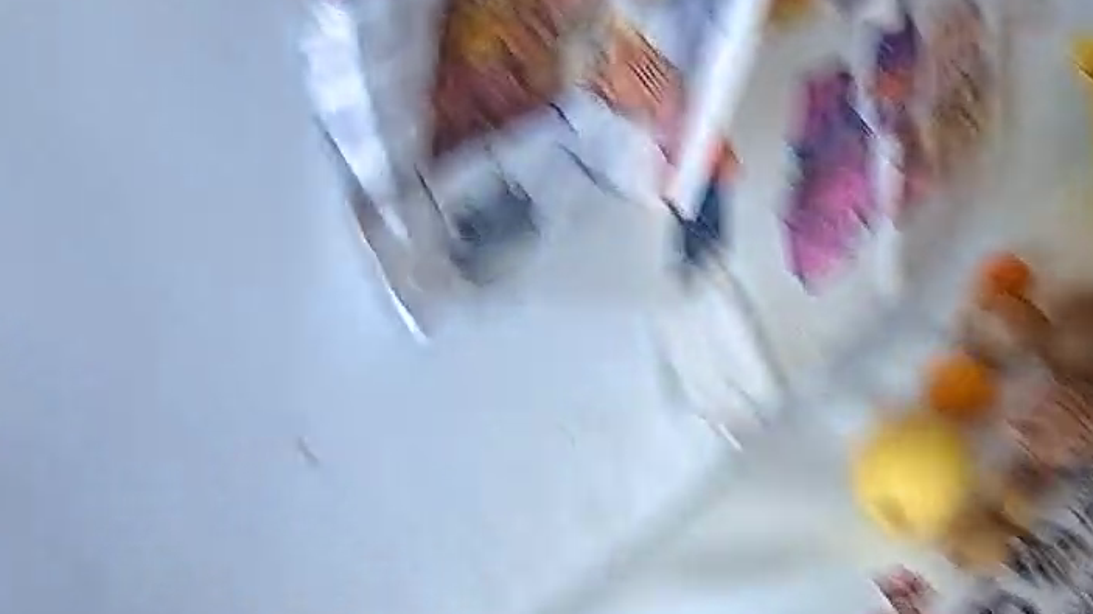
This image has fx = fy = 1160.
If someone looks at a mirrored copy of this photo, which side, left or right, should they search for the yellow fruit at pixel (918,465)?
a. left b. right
a.
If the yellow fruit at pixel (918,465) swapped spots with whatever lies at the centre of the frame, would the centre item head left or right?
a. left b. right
b.
